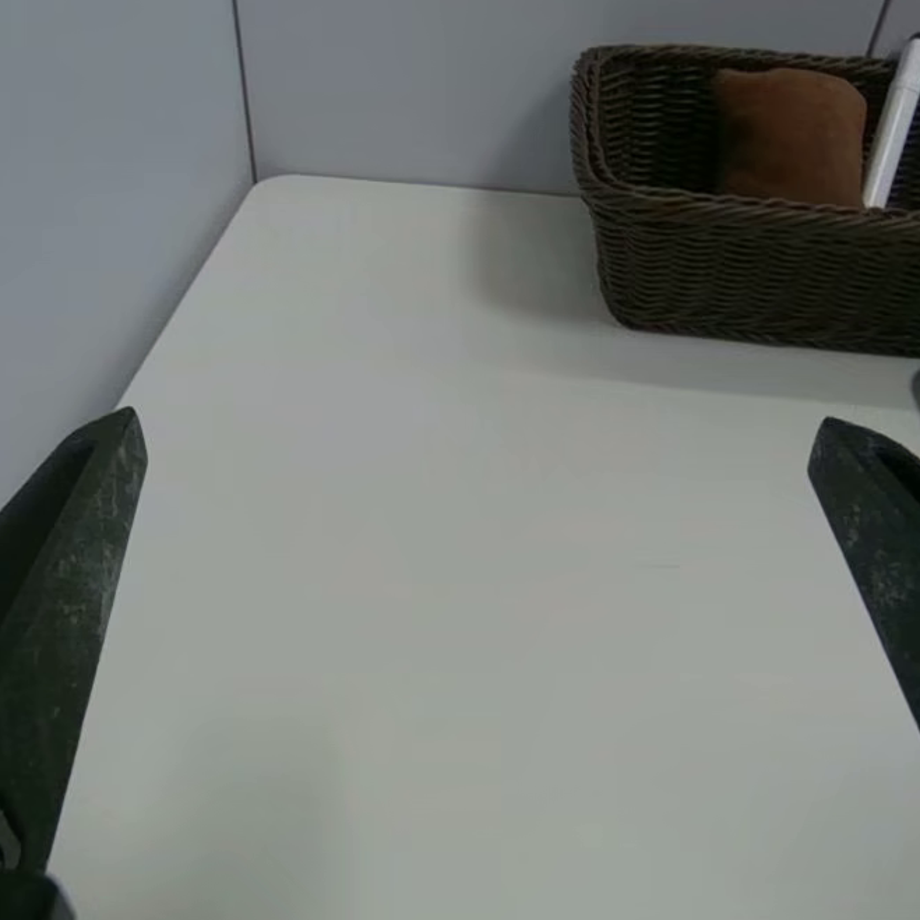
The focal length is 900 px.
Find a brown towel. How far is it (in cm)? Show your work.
Pixel: (793, 109)
Endpoints: (720, 131), (861, 139)
Apparent size = √((861 − 720)² + (139 − 131)²) = 141 px
Real size ≈ 7.7 cm
Distance from the camera = focal length × real size / apparent size = 900 × 7.7 / 141 = 49.1 cm
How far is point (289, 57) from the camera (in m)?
0.61
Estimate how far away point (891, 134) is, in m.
0.52
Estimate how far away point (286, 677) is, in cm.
35.1
